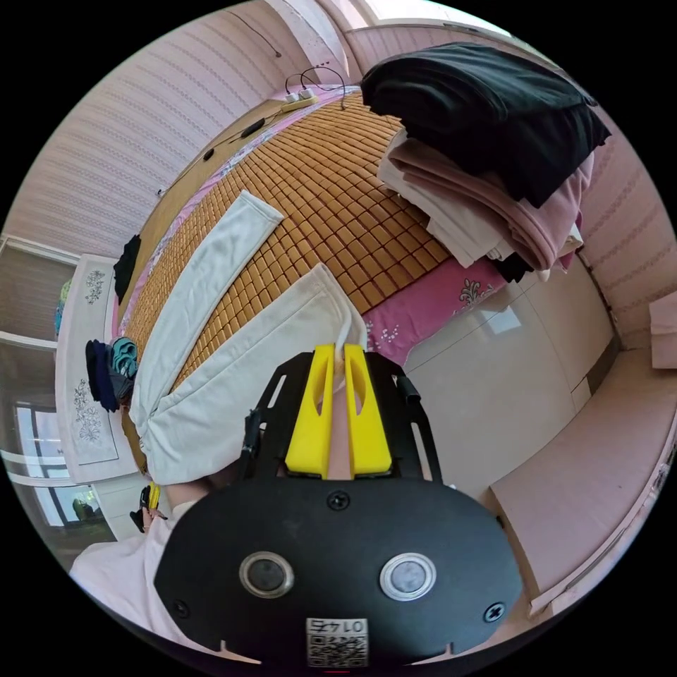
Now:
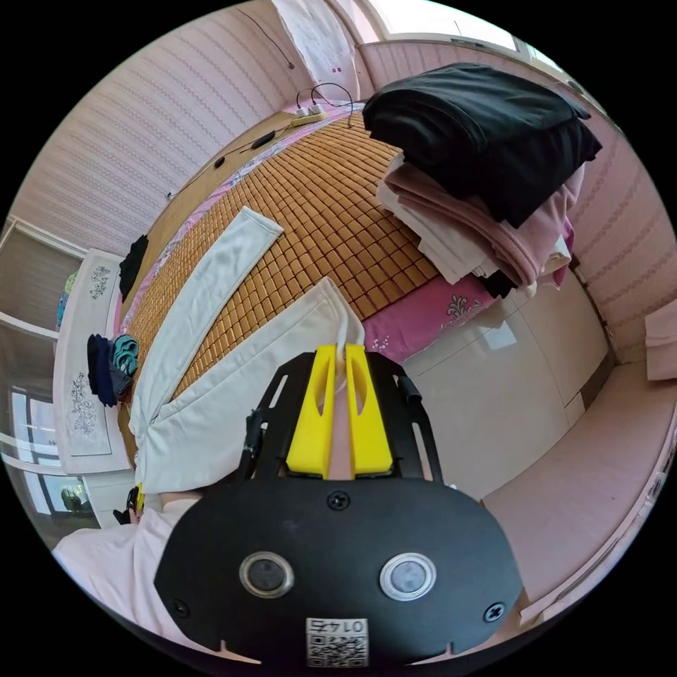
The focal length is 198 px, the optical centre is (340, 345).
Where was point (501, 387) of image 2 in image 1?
[509, 373]
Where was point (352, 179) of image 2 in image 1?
[350, 160]
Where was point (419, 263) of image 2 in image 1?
[429, 245]
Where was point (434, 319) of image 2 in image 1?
[446, 305]
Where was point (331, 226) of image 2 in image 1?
[329, 209]
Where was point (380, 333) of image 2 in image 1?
[389, 322]
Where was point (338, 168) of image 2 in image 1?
[333, 150]
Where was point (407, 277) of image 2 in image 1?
[416, 261]
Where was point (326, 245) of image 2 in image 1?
[325, 230]
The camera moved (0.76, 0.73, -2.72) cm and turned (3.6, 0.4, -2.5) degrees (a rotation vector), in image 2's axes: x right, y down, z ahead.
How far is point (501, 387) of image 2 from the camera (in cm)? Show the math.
Same point in image 1: (509, 373)
Lens distortion: too large to triangulate
Depth ~ 67.3 cm
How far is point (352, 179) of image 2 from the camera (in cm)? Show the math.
Same point in image 1: (350, 160)
Lens distortion: too large to triangulate
Depth ~ 41.3 cm
